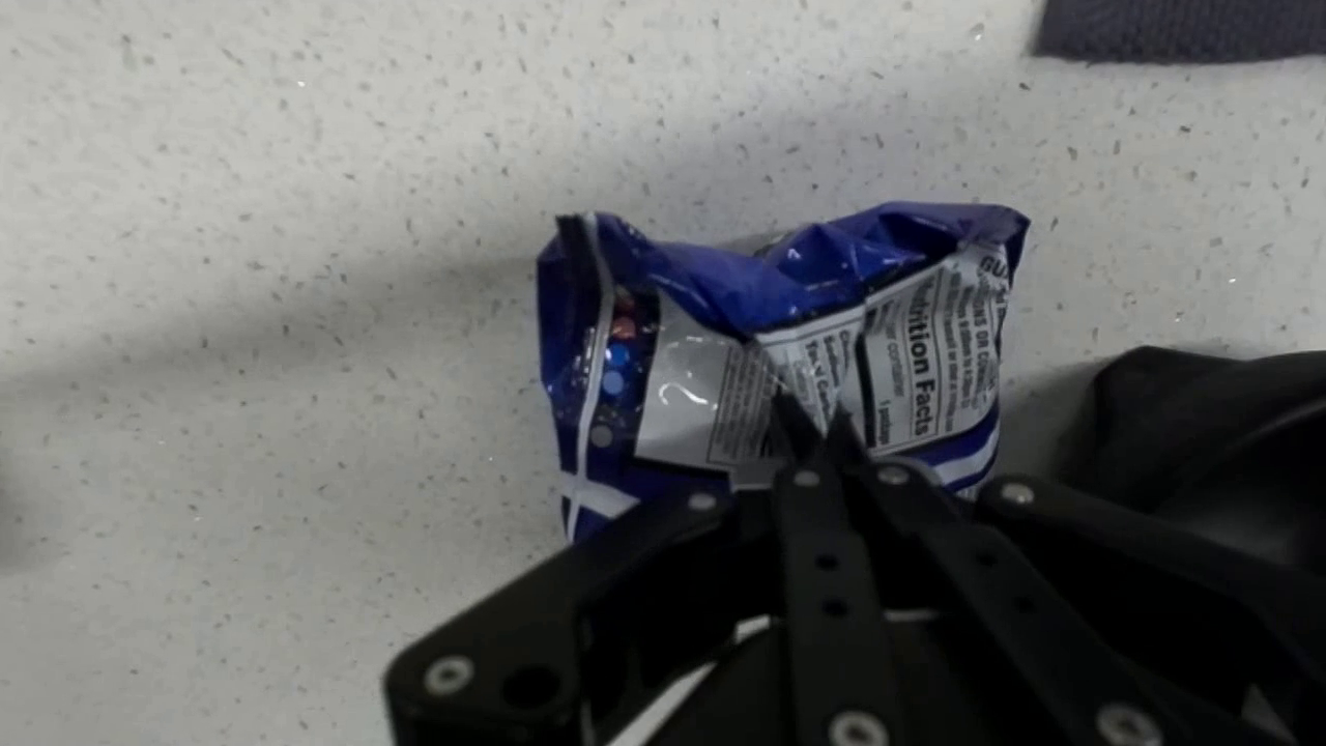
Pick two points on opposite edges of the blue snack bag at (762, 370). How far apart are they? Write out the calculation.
Actual size: about 10.1 cm
Edge pixels: (541, 379), (1000, 362)
Size in pixels = sqrt((1000 - 541)^2 + (379 - 362)^2) = 459 px
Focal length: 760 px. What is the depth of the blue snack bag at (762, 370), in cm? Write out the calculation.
Distance from the camera = focal length * actual size / size in pixels = 760 * 10.1 / 459 = 16.7 cm
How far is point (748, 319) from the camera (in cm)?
15.2
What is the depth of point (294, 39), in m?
0.178
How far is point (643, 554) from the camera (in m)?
0.108
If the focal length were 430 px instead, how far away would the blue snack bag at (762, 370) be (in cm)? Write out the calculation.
Distance from the camera = focal length * actual size / size in pixels = 430 * 10.1 / 459 = 9.5 cm
